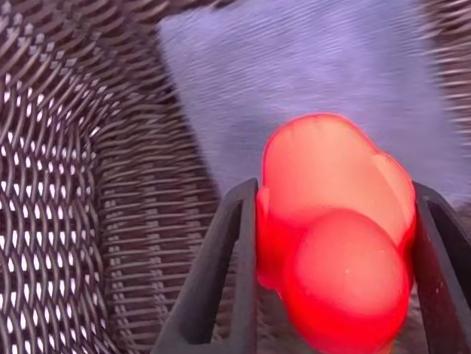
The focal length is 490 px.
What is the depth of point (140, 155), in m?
0.243
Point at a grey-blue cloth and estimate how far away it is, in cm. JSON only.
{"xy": [312, 48], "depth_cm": 16.4}
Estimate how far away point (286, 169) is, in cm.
11.4
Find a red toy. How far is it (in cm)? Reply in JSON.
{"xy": [335, 195], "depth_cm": 10.6}
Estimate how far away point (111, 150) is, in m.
0.246
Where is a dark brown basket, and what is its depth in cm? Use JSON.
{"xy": [25, 202], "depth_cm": 20.3}
